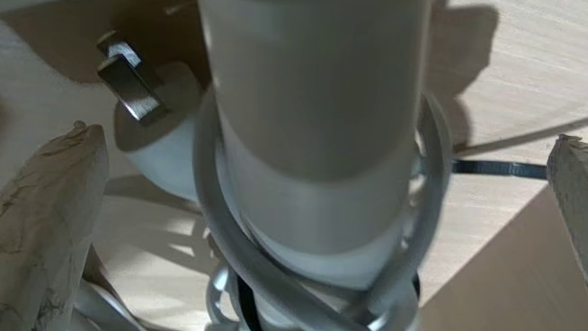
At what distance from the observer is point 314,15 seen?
0.076m

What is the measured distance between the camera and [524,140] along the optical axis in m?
0.185

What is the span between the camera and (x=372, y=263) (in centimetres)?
10.8

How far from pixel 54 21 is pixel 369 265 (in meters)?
0.079

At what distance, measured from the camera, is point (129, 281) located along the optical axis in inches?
7.41

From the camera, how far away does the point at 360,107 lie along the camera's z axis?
0.086 meters

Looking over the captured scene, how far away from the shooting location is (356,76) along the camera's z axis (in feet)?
0.271

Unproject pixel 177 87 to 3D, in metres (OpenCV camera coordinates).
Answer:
(-0.024, -0.015, 0.116)

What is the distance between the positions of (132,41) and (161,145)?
1.03 inches

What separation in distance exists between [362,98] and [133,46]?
0.058 m

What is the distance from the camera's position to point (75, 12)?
0.378 feet

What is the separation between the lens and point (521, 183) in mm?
199

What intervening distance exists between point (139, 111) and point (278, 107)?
1.55 inches

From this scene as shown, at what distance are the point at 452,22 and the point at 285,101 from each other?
7.8cm

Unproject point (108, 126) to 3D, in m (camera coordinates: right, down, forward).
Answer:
(-0.045, -0.009, 0.139)

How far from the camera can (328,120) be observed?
0.086m

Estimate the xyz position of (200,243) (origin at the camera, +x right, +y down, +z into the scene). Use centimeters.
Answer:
(-3.0, 2.5, 18.4)
